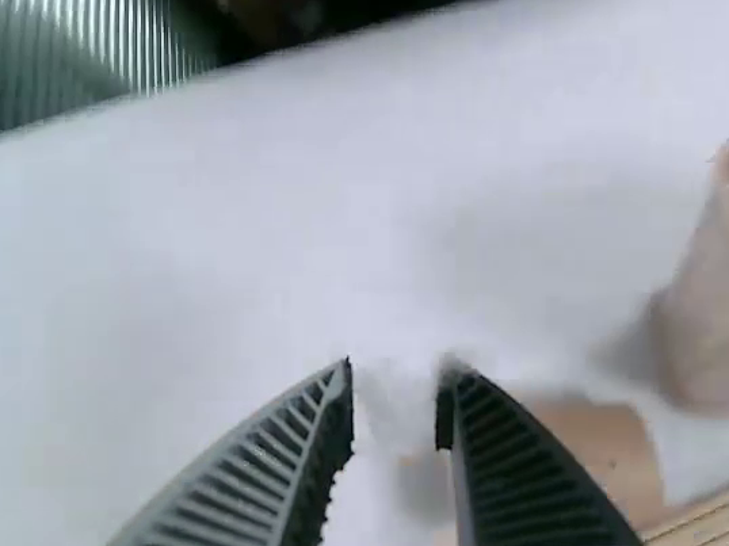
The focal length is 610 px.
### Quick one: depth of the surface at (290, 54) (metres)? Number only.
0.431

### Who is nearer to the camera, the surface at (637, 480) or the surface at (35, 161)?
surface at (637, 480)

### Please determine whether the surface at (6, 38) is closer to the camera than the surface at (599, 470). Reply YES or NO.
NO

### Tell me the distance between the surface at (39, 216) and the surface at (35, 161). Measure in metres. Number only.
0.047

